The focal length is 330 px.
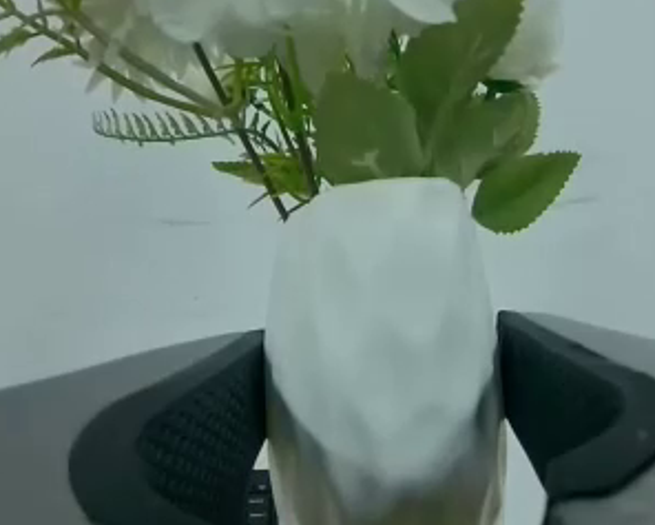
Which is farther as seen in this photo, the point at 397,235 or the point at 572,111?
the point at 572,111

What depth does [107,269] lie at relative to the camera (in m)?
0.62

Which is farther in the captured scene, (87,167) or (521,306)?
(521,306)

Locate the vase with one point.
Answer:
(383,362)

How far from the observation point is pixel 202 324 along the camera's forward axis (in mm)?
666

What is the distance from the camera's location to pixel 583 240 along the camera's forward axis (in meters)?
0.78

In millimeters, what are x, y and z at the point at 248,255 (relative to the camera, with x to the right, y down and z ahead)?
(-149, -10, 653)

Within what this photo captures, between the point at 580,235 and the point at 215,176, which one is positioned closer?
the point at 215,176

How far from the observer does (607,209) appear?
0.78m

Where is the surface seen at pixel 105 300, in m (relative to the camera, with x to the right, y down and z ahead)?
(-0.430, 0.093, 0.634)

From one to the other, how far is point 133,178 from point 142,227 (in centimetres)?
9.2

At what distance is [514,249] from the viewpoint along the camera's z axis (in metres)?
0.74

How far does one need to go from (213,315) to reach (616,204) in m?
1.11

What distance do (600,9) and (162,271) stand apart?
1.44m

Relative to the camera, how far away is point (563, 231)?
0.76m

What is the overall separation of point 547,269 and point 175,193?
882 mm

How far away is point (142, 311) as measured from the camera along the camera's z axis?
2.124 ft

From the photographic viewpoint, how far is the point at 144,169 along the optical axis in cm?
59.7
